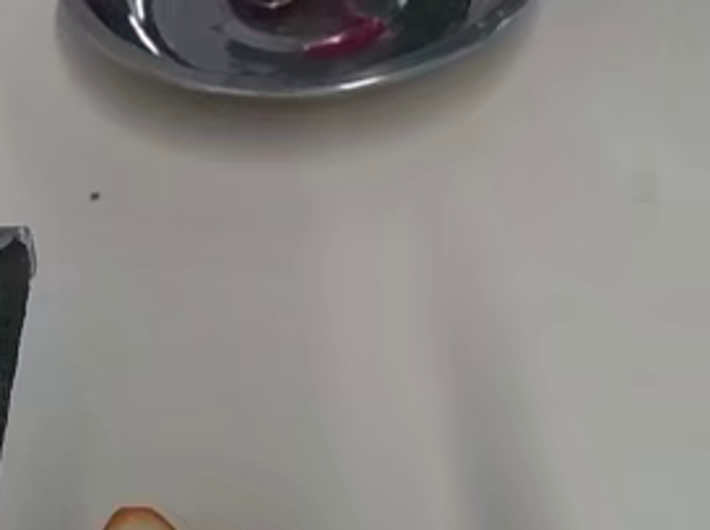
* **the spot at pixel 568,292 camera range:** 8.9 in
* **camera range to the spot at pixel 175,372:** 8.6 in
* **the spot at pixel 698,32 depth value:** 10.9 in
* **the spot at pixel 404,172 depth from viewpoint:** 9.9 in
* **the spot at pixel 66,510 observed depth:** 7.8 in
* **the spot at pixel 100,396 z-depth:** 8.4 in
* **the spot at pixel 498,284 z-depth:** 9.0 in
